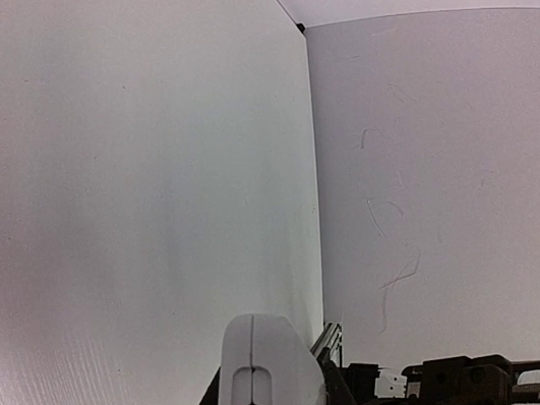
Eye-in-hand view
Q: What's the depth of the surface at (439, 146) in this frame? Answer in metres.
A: 0.704 m
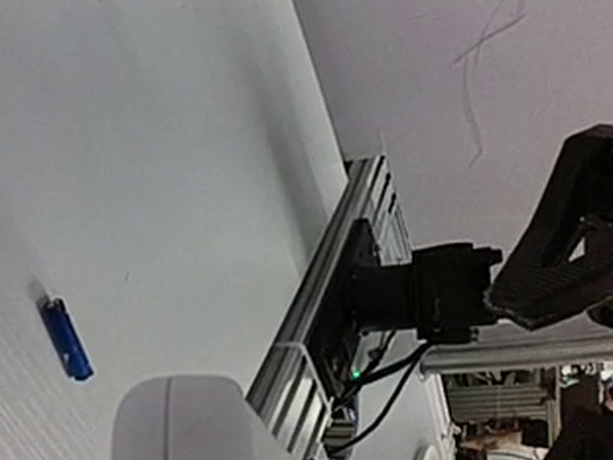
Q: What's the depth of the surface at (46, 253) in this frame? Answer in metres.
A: 0.308 m
